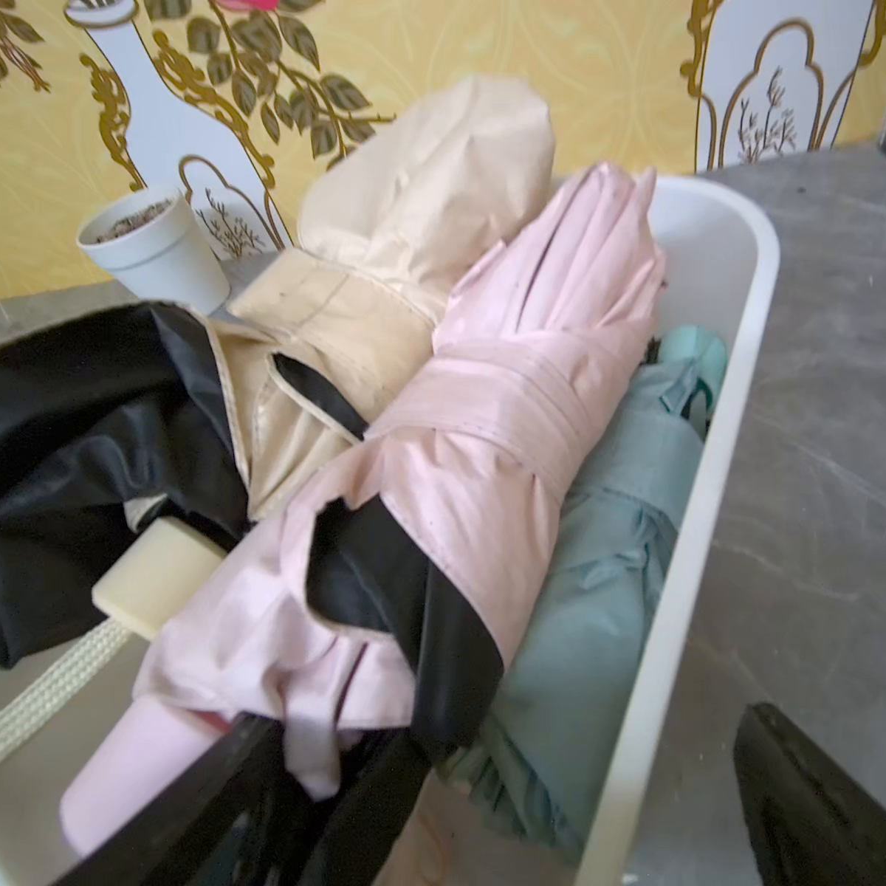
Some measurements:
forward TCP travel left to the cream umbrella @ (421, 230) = 0.098 m
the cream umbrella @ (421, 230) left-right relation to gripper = left
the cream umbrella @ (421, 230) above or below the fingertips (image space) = above
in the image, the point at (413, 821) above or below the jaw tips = below
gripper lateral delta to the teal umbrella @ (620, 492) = right 0.032 m
